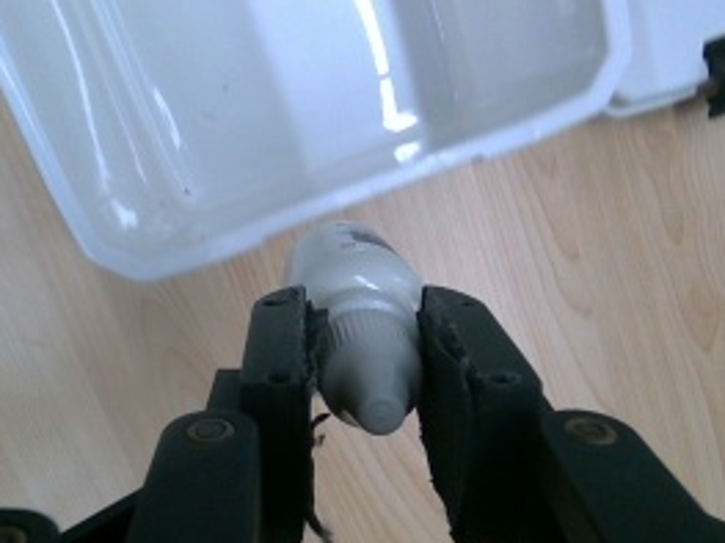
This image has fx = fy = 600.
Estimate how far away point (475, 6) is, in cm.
27.9
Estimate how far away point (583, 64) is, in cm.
19.1
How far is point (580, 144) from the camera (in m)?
0.307
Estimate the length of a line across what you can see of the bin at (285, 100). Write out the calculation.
Real size ≈ 15.8 cm
Edge pixels: (20, 128), (563, 128)
Size in pixels = 563 − 20 = 543 px
